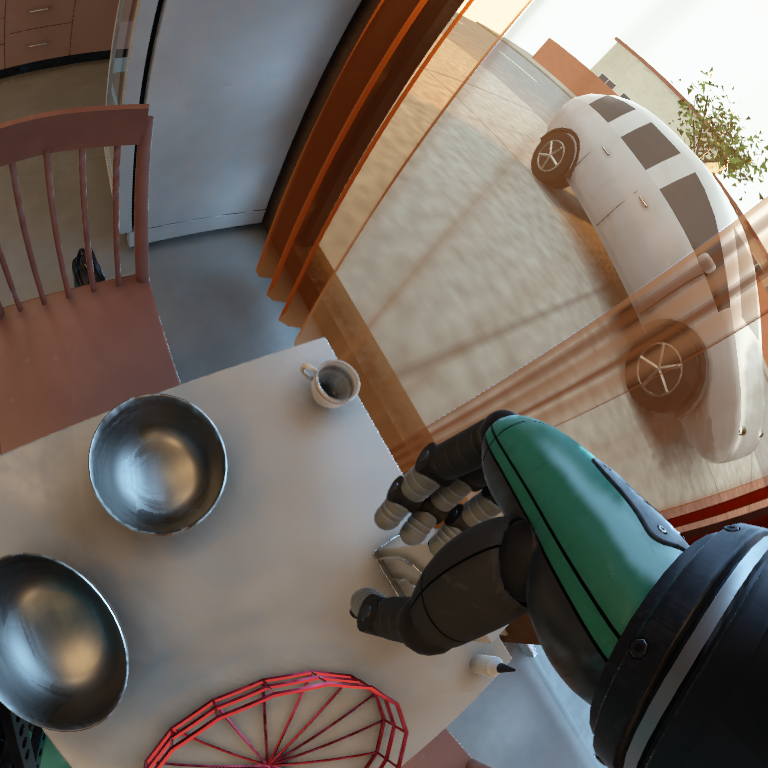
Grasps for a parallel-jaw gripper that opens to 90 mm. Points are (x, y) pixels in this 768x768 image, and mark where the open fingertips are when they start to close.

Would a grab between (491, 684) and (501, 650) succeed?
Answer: Yes

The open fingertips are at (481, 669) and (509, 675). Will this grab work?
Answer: Yes

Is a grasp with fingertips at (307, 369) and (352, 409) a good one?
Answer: Yes

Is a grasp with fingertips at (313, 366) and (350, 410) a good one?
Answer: Yes

